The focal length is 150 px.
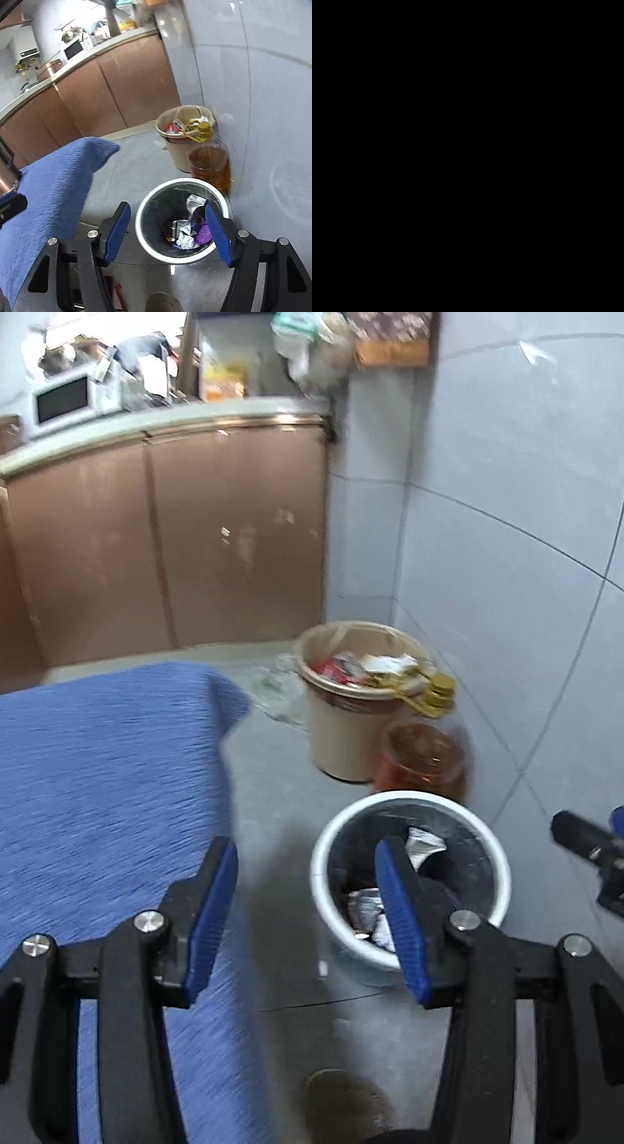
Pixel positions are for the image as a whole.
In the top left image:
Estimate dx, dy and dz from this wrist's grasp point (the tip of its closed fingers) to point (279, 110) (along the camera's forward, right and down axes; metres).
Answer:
(0.016, 0.153, -0.112)

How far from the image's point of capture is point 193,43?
555 mm

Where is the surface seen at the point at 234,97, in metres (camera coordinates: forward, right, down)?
(0.307, 0.190, -0.149)

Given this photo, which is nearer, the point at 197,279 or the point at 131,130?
the point at 197,279

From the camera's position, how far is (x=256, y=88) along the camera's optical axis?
191 mm

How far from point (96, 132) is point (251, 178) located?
4.050 feet

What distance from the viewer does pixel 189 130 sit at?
500 mm

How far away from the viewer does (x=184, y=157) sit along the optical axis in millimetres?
683

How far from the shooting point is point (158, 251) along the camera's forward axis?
30.9 centimetres

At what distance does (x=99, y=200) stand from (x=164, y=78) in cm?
89.5

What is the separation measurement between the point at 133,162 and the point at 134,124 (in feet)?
1.138

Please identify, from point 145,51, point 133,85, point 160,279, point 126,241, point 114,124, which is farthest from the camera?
point 114,124

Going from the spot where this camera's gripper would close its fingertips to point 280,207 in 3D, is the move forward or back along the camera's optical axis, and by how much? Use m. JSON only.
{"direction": "forward", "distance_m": 0.041}

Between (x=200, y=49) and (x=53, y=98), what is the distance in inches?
42.88

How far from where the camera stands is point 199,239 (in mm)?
398

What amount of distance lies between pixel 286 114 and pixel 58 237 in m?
0.407

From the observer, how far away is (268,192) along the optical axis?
21.3cm

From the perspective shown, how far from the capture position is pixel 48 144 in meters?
0.856

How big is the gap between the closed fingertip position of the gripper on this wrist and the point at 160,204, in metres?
0.342

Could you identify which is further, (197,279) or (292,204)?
(197,279)

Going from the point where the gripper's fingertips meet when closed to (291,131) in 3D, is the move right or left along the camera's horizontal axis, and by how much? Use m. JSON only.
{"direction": "right", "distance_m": 0.155}

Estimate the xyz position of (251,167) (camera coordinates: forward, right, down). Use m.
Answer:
(0.295, 0.223, 0.024)

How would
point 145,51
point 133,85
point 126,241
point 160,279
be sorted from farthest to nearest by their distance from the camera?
point 133,85
point 145,51
point 126,241
point 160,279

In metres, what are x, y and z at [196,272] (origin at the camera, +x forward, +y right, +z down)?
(0.408, 0.143, 0.430)

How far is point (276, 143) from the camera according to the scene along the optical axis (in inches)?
6.69

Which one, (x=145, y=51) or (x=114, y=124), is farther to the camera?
(x=114, y=124)

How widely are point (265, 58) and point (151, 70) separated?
2.876ft
